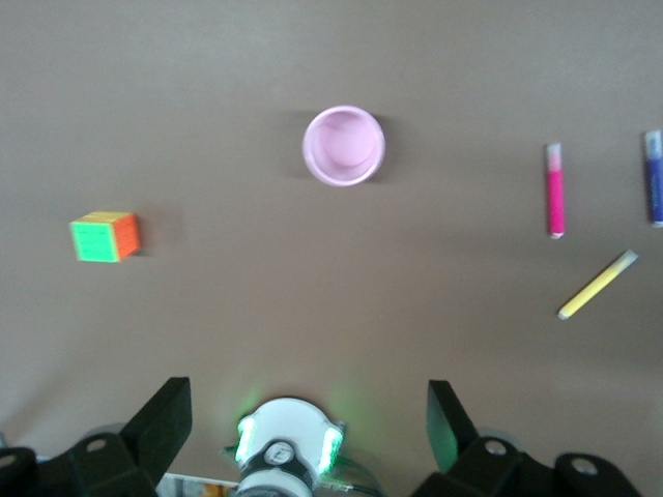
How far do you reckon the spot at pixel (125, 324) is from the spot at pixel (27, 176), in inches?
About 11.0 inches

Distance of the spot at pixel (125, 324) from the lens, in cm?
About 69.5 centimeters

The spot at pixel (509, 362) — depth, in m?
About 0.650 meters

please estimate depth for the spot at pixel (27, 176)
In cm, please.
About 61.2 centimeters

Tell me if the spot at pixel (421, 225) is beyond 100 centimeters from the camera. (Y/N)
N

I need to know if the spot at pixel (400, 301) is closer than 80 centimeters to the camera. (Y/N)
Y

